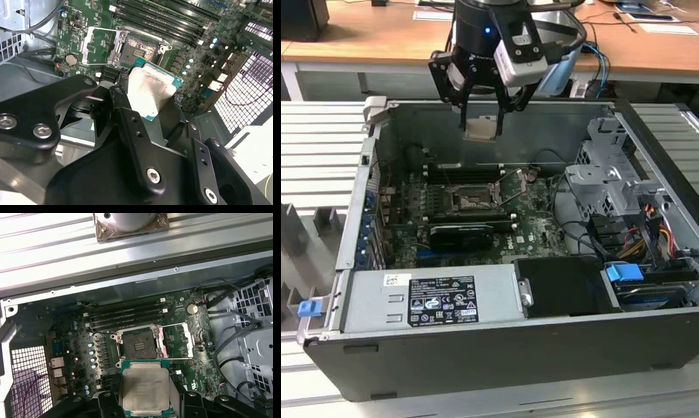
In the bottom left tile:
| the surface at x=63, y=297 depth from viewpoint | 241 millimetres |
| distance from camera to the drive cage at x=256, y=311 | 284 millimetres |
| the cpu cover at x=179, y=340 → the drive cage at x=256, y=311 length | 138 millimetres |
